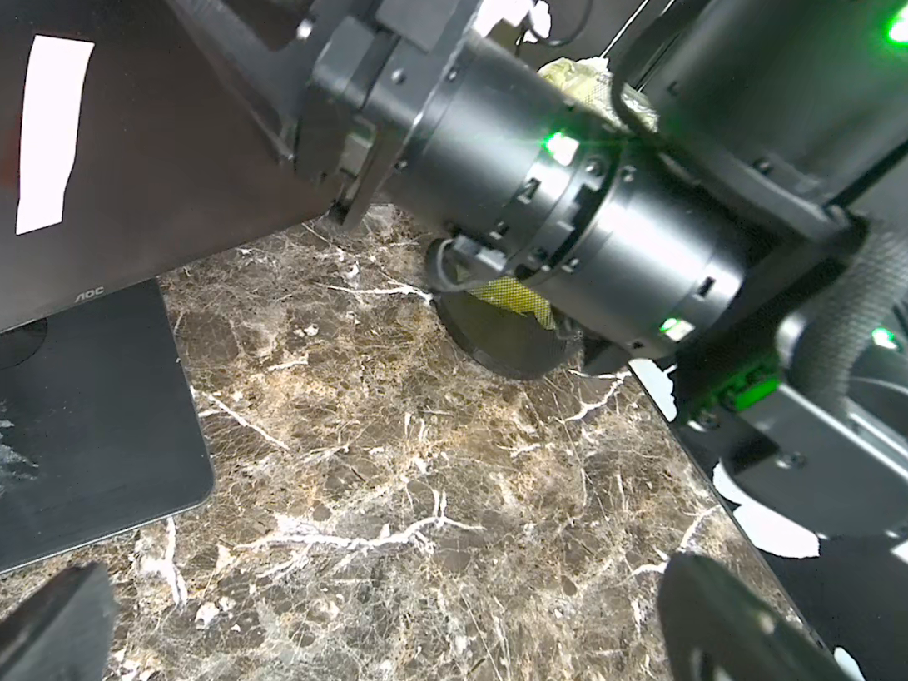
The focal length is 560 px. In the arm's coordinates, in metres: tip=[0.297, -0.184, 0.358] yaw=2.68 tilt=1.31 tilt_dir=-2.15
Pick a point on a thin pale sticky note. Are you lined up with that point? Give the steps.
Thin pale sticky note: pixel (57, 64)
Where the gripper would land if lowered vertically: below the image
Error right in the image ≈ -0.110 m
Error up in the image ≈ 0.155 m
Image right, in the arm's axes = (cos(yaw), sin(yaw)) = (cos(2.68), sin(2.68)) = (-0.895, 0.445)
Image up, in the arm's axes = (-sin(yaw), cos(yaw)) = (-0.445, -0.895)
Move = error right × image right + error up × image up = -0.110 × (-0.895, 0.445) + 0.155 × (-0.445, -0.895) = (0.029, -0.188) m
Target = tip + move = (0.297, -0.184) + (0.029, -0.188) = (0.326, -0.372) m
Length of the move = √(0.029² + (-0.188)²) = 0.190 m
Lined up (within 0.02 m)? 0.190 ≥ 0.02, so no
